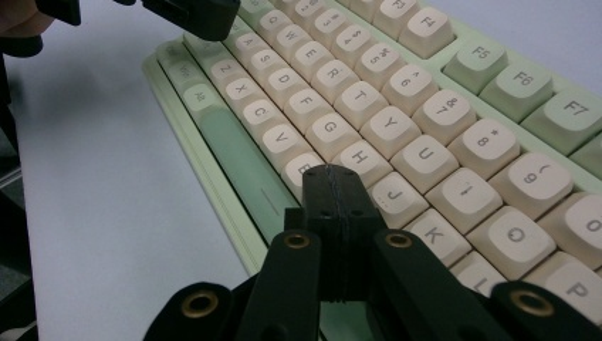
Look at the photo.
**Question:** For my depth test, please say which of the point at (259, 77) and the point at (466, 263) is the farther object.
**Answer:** the point at (259, 77)

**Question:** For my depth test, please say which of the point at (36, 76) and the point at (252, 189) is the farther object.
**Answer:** the point at (36, 76)

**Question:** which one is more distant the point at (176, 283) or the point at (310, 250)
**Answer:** the point at (176, 283)

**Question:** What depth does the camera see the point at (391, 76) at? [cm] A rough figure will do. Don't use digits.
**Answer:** thirteen centimetres

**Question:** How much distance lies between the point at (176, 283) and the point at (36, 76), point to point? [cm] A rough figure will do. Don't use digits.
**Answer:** twenty-two centimetres

